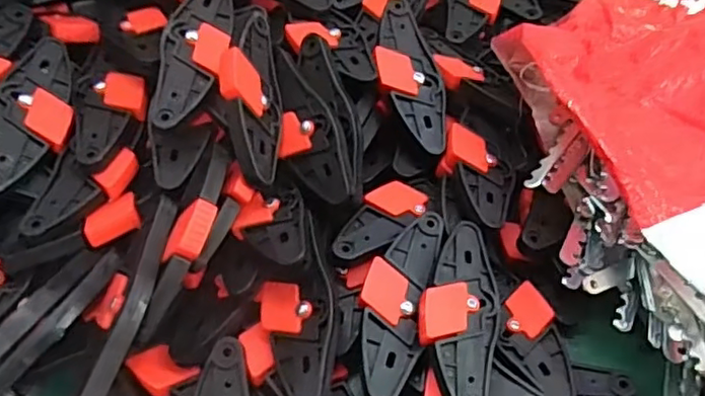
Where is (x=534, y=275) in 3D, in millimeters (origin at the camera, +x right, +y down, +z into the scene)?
(125, 54, 432)

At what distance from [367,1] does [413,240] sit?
20.8 cm

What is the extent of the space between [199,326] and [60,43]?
22.5cm

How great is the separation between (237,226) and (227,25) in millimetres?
137

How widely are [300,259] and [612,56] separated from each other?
0.27 meters

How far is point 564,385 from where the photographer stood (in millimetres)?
368

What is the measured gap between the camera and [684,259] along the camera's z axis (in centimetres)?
32.7

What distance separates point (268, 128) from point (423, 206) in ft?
0.38

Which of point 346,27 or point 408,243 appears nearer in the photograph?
point 408,243

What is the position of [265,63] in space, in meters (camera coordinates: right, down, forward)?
(-0.058, -0.090, 0.430)

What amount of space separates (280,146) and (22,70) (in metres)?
0.18

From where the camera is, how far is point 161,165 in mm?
410

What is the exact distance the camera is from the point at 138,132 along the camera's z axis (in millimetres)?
426

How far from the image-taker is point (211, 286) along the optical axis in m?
0.40

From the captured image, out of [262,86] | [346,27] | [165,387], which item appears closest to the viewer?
[165,387]

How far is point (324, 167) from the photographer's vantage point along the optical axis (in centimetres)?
40.6

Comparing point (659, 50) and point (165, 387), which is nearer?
point (165, 387)

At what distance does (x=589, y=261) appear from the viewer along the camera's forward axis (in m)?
0.41

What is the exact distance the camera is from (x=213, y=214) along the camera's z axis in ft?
1.19

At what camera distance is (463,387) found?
1.121 feet

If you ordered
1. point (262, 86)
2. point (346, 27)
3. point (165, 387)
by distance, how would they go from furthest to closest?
point (346, 27)
point (262, 86)
point (165, 387)

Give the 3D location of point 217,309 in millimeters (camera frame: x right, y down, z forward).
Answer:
(-82, 68, 392)

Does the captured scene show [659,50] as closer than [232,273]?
No
